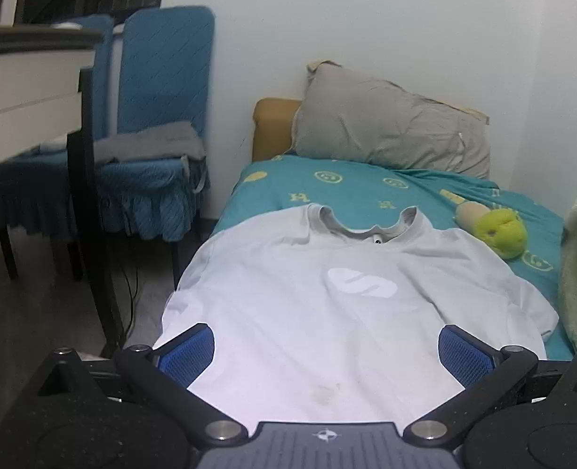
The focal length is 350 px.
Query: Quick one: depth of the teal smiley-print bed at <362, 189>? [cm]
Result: 89.0 cm.
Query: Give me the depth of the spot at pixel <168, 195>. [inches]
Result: That's 36.8 in.
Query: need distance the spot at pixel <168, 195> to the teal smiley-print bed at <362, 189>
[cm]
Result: I get 52.7 cm.
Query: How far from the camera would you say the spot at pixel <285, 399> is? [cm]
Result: I'd say 29.6 cm.
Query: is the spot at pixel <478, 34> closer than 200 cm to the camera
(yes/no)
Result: Yes.
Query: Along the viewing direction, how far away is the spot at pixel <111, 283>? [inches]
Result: Approximately 32.0 in.
